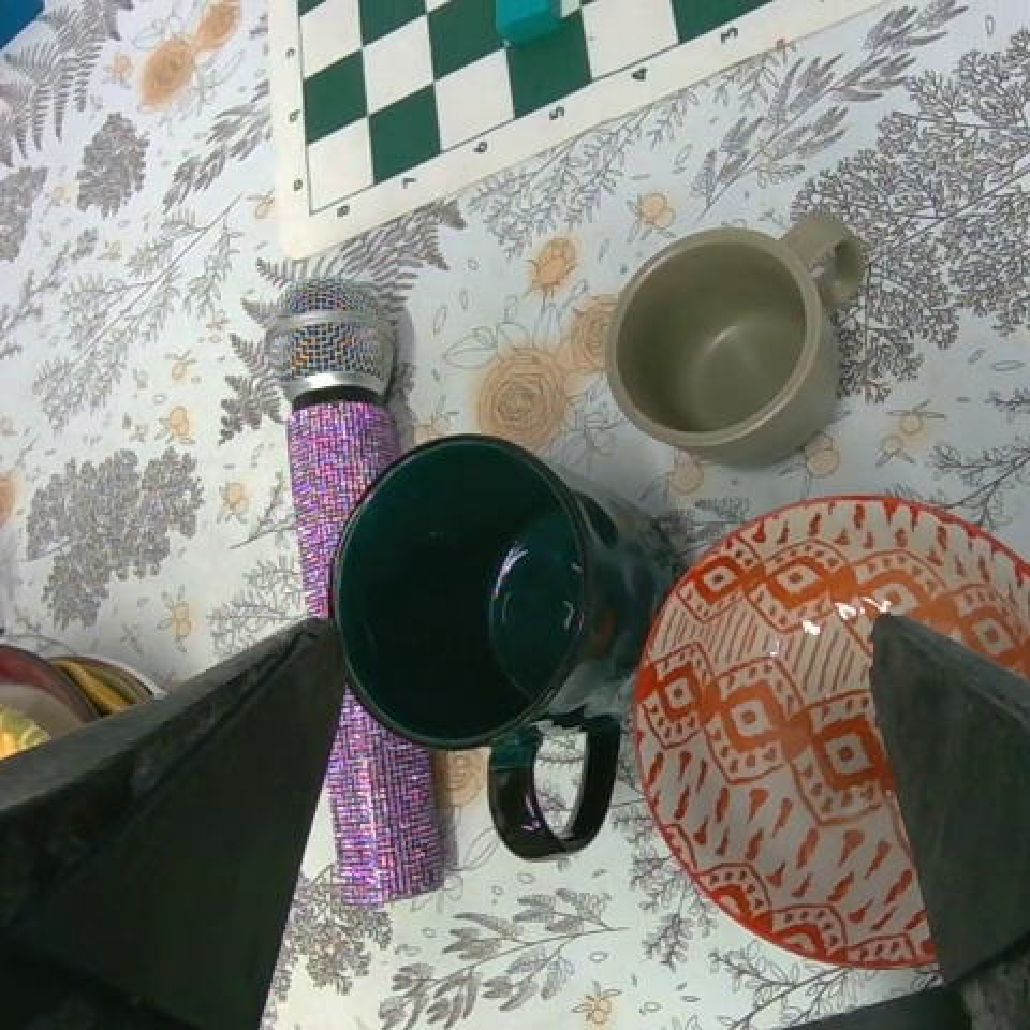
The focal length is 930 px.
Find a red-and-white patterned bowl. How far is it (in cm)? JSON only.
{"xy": [850, 709], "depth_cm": 26.2}
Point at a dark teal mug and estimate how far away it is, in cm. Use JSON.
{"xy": [475, 591], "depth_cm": 33.5}
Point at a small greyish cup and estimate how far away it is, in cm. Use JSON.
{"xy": [732, 344], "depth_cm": 31.5}
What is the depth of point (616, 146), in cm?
36.0
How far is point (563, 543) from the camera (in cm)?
33.4
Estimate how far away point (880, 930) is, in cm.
22.4
